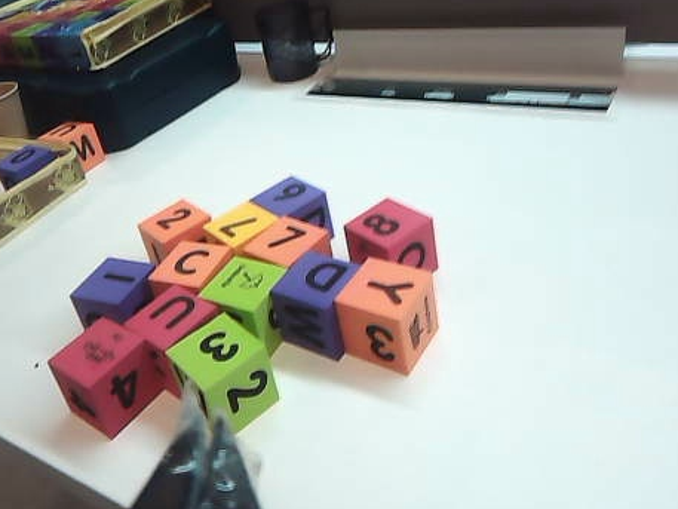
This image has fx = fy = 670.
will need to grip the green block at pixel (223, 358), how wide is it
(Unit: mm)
About 49 mm.

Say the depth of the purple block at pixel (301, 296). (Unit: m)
Around 0.476 m.

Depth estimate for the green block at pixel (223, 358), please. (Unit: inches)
The green block at pixel (223, 358) sits about 17.3 in away.

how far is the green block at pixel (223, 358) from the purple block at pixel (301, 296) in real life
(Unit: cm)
7.2 cm

